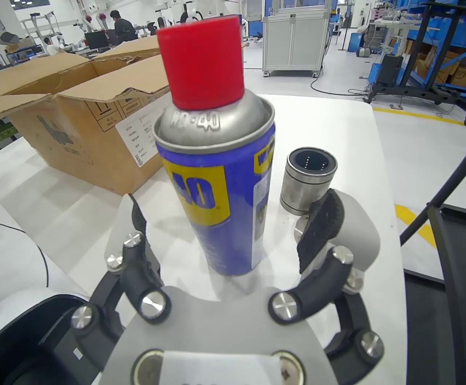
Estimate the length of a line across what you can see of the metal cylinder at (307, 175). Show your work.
True size ≈ 8.4 cm
Opposite edges: (295, 215), (316, 148)
Size in pixels = √((316 - 295)² + (215 - 148)²) = 70 px
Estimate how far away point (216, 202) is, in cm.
9.3
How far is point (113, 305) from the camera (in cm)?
7.5
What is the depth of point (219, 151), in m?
0.072
